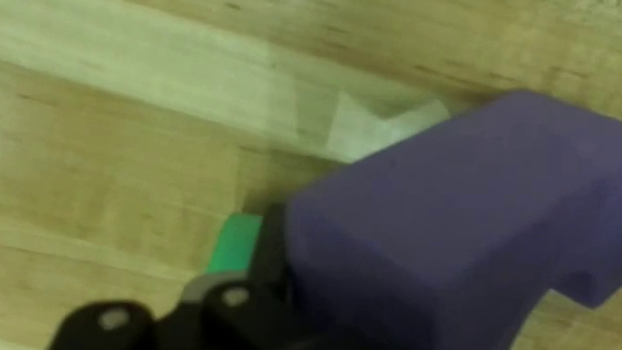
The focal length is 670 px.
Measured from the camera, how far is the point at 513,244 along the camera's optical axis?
0.369ft

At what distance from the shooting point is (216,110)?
179 mm

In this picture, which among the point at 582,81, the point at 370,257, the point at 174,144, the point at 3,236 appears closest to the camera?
the point at 370,257

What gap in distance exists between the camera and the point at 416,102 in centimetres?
16.8

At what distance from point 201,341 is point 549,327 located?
0.404 ft

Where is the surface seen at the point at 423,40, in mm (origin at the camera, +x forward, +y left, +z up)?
(159, -28, 33)

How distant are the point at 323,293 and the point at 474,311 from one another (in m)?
0.027

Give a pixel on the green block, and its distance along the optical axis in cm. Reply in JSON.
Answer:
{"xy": [233, 244], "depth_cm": 17.8}

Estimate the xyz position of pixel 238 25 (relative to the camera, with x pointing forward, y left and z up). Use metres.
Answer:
(0.166, 0.018, 0.037)

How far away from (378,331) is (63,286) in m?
0.142

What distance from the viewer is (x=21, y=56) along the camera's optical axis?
0.596ft

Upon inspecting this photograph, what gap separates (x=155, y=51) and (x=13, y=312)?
113 millimetres

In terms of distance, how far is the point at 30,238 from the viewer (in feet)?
0.698

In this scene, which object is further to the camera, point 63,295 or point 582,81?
point 63,295

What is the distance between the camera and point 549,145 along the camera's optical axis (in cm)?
13.9

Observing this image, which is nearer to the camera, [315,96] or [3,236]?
[315,96]

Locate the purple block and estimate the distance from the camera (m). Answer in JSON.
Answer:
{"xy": [459, 195], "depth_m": 0.122}

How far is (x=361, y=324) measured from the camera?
11.4cm

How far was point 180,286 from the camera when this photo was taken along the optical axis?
8.35 inches
